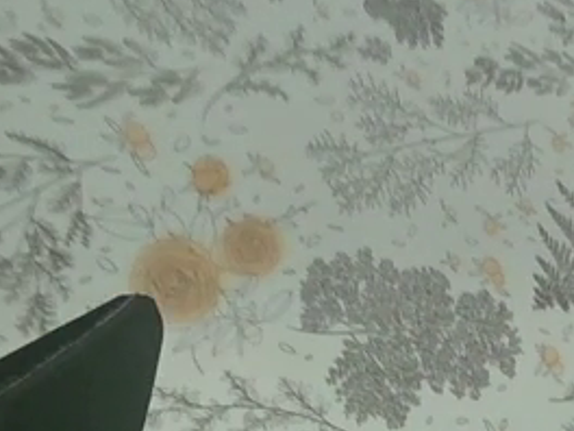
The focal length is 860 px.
Q: Give the depth of the point at (442, 405) relative to the camera.
(A) 649 millimetres (B) 423 millimetres
A: (B)
Q: How far does the camera sit from the point at (238, 186)?
(A) 869 millimetres (B) 420 millimetres
A: (B)
Q: So how far away from us is the point at (340, 20) in this picture?
(A) 483 millimetres (B) 236 millimetres
A: (A)
Q: The point at (540, 327) or the point at (168, 268), farther from camera?
(A) the point at (168, 268) (B) the point at (540, 327)
A: (B)
Q: How far apart, point to point, are the point at (442, 405) and the point at (168, 268)?
(A) 91 millimetres (B) 423 millimetres (C) 253 millimetres (D) 152 millimetres
A: (D)
Q: How far apart, point to point, are the point at (114, 181) and the point at (340, 20)?
(A) 1768 millimetres (B) 368 millimetres (C) 807 millimetres (D) 168 millimetres
A: (D)
Q: Distance, the point at (540, 327) to the point at (92, 109)?
(A) 262 millimetres (B) 134 millimetres (C) 69 millimetres
A: (A)
Q: What's the z-distance of the point at (92, 109) from the camera?
(A) 237 millimetres (B) 403 millimetres (C) 1172 millimetres (D) 687 millimetres
A: (B)
